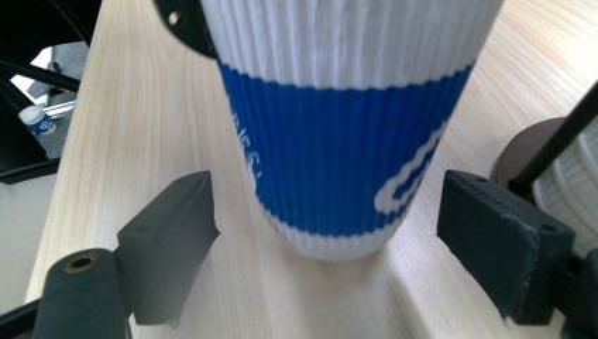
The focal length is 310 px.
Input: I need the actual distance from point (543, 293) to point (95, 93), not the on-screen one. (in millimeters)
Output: 265 mm.
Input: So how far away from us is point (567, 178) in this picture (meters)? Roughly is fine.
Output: 0.11 m.
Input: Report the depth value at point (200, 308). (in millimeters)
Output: 129 mm.
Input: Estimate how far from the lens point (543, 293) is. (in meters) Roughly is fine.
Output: 0.06 m.
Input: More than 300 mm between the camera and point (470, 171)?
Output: No.
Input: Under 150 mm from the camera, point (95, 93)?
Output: No.
